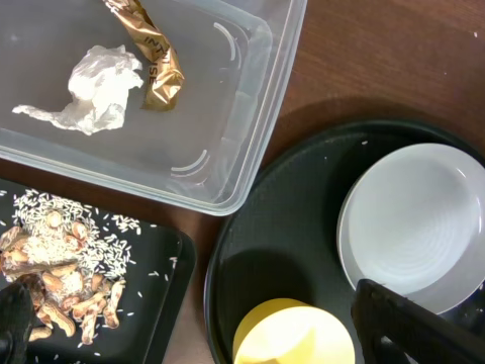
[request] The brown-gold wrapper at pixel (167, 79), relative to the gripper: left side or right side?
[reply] left
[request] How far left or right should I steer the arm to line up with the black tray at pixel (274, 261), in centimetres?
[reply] 8.3 right
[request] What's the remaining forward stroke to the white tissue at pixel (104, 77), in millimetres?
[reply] 200
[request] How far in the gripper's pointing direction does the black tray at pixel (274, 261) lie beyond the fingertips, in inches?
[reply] 8.1
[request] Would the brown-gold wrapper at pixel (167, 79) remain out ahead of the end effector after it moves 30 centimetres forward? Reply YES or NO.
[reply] NO
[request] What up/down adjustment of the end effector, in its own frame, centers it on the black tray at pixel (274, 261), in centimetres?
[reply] 15.6 down
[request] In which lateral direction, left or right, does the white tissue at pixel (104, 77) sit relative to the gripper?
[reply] left
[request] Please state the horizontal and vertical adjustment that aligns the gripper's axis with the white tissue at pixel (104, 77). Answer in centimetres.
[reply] 7.2 left, 3.3 up
